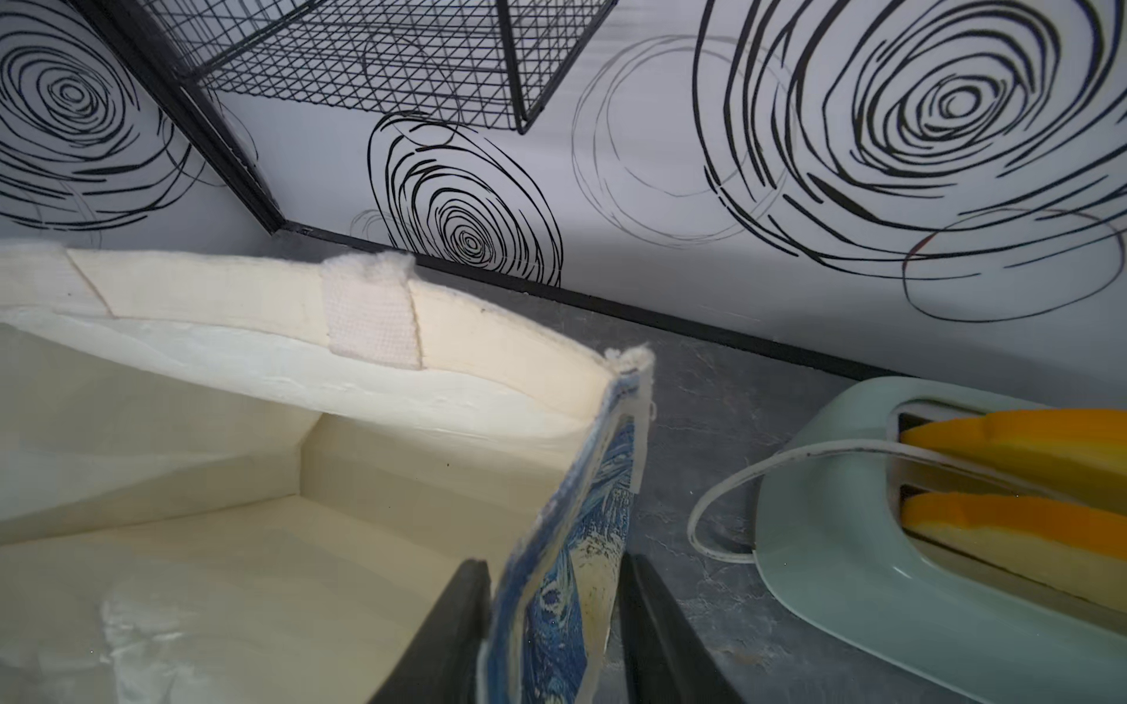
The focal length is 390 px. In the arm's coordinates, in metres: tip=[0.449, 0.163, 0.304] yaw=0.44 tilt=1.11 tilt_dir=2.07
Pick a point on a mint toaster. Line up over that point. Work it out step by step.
Mint toaster: at (914, 537)
Going straight down, the gripper lands at: (554, 575)
Error right in the image ≈ 0.169 m
Error up in the image ≈ 0.033 m
Image right, in the arm's axes = (cos(yaw), sin(yaw)) = (cos(0.44), sin(0.44)) = (0.905, 0.426)
Image up, in the arm's axes = (-sin(yaw), cos(yaw)) = (-0.426, 0.905)
Move = error right * image right + error up * image up = 0.169 * (0.905, 0.426) + 0.033 * (-0.426, 0.905) = (0.139, 0.102) m
New position = tip + move = (0.449, 0.163) + (0.139, 0.102) = (0.588, 0.265) m
Distance to move = sqrt(0.139^2 + 0.102^2) = 0.172 m
Lined up before moving (within 0.02 m)? 0.172 >= 0.02, so no
